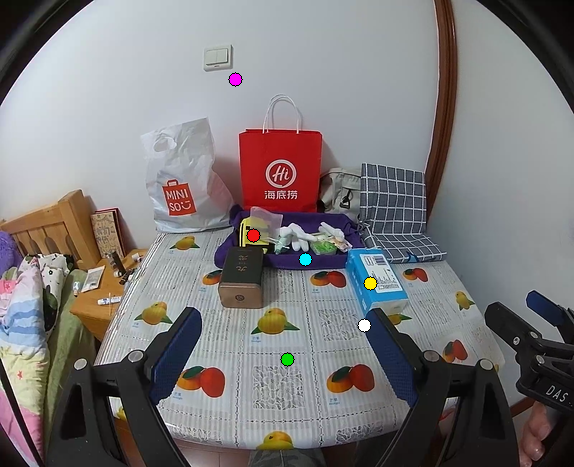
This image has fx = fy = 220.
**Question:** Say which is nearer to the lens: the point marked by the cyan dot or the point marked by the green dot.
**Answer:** point marked by the green dot

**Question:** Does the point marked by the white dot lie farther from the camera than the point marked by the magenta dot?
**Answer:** no

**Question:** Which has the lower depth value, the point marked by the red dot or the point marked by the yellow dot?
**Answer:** point marked by the yellow dot

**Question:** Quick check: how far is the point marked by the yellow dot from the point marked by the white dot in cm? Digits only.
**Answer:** 8.6

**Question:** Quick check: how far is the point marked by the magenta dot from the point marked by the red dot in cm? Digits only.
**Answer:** 48.6

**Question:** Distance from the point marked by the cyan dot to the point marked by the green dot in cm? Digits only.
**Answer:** 23.3

